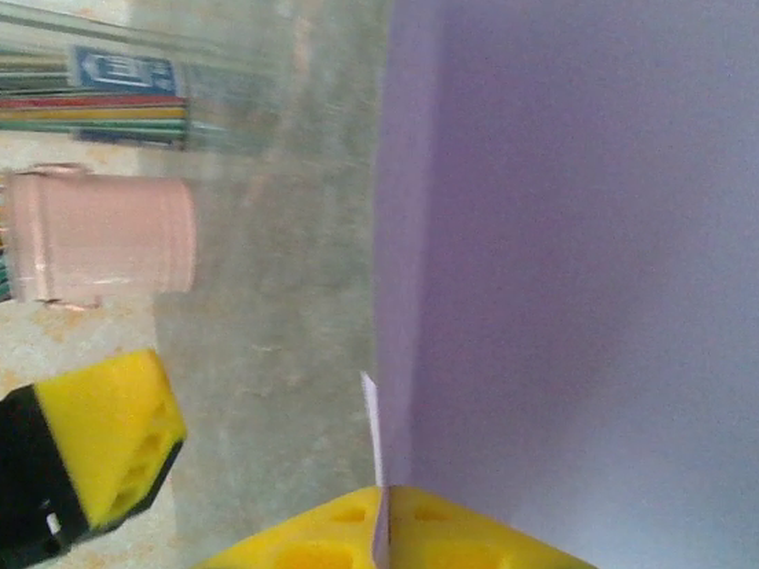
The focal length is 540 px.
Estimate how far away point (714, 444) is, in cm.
8.9
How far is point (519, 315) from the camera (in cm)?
12.5
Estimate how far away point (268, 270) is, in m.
0.266
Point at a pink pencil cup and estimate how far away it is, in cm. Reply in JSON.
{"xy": [88, 237], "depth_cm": 35.7}
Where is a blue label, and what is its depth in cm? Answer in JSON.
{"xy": [98, 69], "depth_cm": 35.9}
